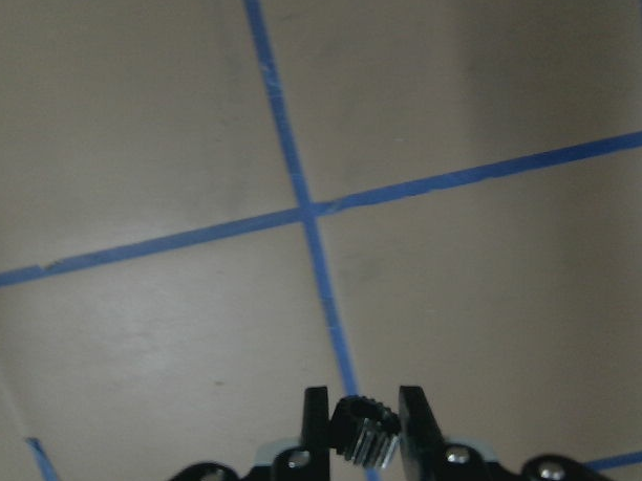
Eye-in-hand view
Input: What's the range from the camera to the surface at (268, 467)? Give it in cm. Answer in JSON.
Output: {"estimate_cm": 12.0}
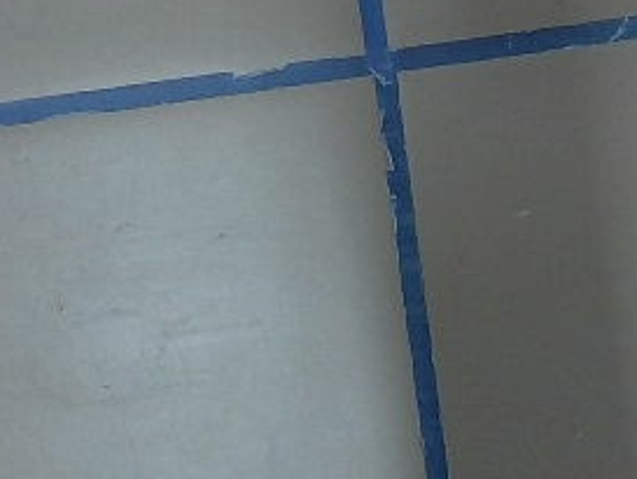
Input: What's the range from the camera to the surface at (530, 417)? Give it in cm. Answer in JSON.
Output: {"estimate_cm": 48.7}
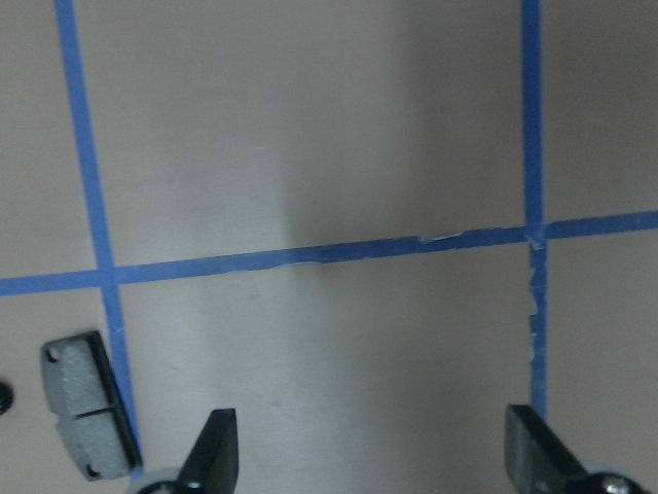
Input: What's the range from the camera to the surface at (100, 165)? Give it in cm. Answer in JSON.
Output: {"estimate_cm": 26.0}
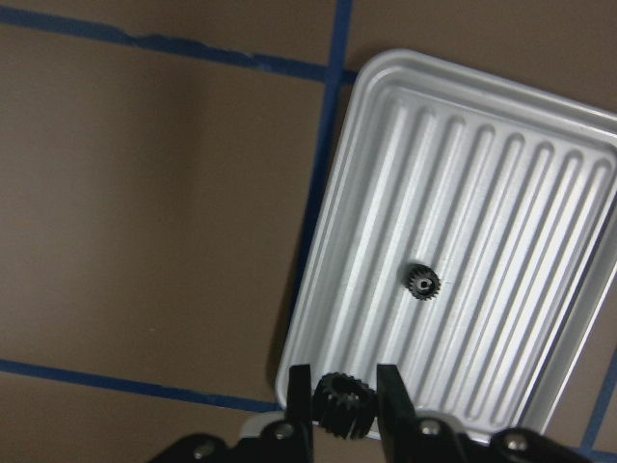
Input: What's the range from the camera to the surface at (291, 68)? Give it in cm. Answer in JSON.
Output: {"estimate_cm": 28.1}
